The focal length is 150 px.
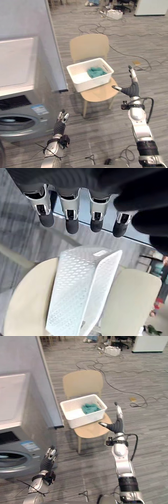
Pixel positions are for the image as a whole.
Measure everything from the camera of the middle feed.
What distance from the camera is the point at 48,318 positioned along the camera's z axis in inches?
21.74

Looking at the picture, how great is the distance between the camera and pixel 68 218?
16.0 centimetres

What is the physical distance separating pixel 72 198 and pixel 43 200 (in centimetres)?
2.3

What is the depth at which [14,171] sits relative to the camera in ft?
0.276

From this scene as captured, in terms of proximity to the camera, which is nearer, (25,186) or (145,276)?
(25,186)

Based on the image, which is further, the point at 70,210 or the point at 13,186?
the point at 13,186

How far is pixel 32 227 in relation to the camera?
35.31 inches

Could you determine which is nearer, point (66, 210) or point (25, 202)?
point (66, 210)

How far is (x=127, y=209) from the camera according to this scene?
0.239ft

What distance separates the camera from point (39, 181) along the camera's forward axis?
86mm

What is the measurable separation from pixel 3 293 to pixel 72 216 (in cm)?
89.7

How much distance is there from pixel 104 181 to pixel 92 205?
0.076 metres

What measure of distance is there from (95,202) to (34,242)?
2.785 ft

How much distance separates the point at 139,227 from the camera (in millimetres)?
80

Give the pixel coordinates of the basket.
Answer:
[81, 295]

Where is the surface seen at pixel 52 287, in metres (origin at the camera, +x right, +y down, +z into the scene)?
(-0.100, 0.115, 0.520)

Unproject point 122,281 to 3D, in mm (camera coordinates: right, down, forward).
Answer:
(192, 146, 754)

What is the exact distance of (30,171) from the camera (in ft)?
0.258
